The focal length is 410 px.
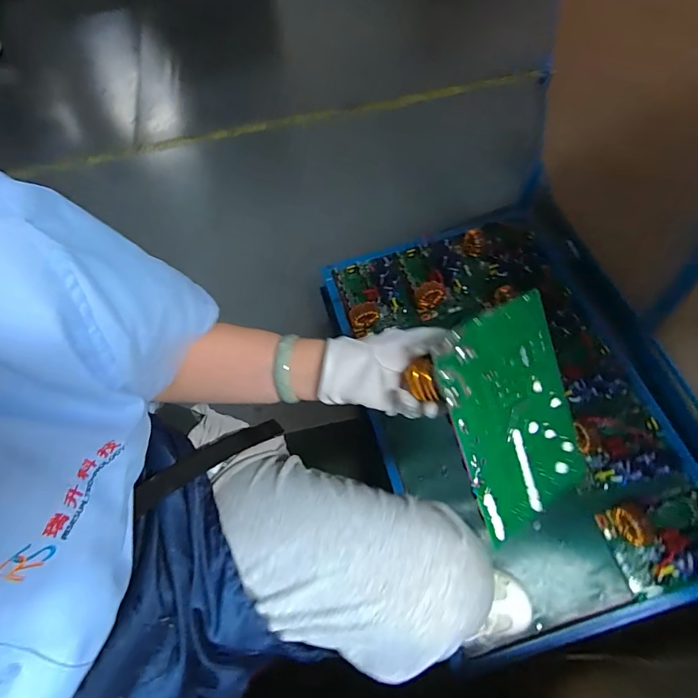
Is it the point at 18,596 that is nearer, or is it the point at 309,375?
the point at 18,596

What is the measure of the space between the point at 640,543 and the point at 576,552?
98 mm

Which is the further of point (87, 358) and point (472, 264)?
point (472, 264)

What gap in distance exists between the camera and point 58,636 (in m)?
0.24

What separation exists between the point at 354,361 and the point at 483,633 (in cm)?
49.3

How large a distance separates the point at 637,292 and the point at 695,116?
312 millimetres

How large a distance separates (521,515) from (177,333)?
2.252 feet

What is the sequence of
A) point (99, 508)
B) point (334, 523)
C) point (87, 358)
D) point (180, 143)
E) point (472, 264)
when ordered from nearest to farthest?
1. point (87, 358)
2. point (99, 508)
3. point (334, 523)
4. point (472, 264)
5. point (180, 143)

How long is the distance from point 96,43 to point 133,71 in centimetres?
20.9

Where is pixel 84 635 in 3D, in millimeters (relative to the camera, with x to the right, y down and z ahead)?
(-169, 184, 261)

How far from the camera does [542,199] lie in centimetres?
104.2

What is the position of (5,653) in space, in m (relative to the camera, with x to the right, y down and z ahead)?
(-0.192, 0.170, 0.227)

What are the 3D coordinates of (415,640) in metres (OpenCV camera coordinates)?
(0.051, 0.227, 0.316)

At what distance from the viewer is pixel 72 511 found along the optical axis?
0.22 meters

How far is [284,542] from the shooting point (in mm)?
365

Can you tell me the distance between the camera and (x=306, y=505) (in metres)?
0.37

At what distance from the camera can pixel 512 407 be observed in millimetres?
369

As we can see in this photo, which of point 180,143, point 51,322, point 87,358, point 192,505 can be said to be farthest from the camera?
point 180,143

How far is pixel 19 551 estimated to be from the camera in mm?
204

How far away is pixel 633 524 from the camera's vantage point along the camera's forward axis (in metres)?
0.67

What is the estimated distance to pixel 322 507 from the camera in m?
0.37

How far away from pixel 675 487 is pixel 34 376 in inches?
36.14

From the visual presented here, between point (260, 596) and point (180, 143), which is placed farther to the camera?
point (180, 143)
